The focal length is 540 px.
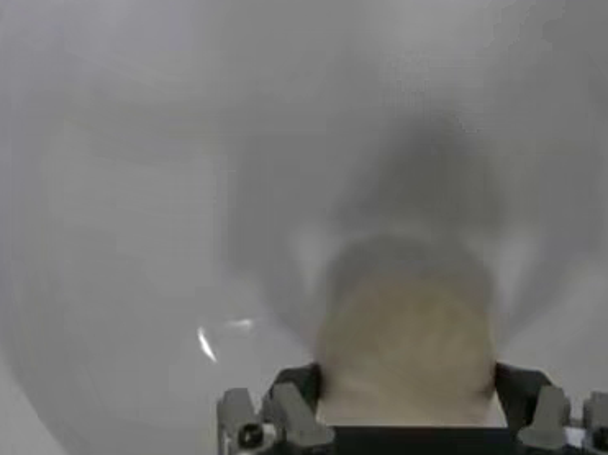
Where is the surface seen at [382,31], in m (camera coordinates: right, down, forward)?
(0.034, -0.082, 0.231)

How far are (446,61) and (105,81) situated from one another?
13.9cm

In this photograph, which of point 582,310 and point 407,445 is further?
point 582,310

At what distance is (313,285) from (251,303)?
28 mm

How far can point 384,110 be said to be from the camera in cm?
23.3

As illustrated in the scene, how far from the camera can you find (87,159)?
0.773ft

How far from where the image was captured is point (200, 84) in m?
0.236

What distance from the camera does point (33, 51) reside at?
0.736 ft

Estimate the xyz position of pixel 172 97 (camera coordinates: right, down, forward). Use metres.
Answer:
(-0.053, -0.053, 0.236)

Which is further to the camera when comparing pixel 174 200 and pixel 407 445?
pixel 174 200

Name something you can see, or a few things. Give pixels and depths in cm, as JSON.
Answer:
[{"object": "plate", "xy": [184, 143], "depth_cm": 23.8}, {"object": "baozi", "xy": [403, 339], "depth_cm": 23.1}]

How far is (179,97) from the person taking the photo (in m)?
0.236

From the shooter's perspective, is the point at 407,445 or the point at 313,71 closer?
the point at 407,445

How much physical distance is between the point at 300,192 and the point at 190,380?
95 millimetres

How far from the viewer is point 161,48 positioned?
0.233m

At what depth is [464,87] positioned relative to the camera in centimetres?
23.0

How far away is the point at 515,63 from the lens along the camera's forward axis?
0.228m

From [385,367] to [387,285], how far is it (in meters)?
0.038
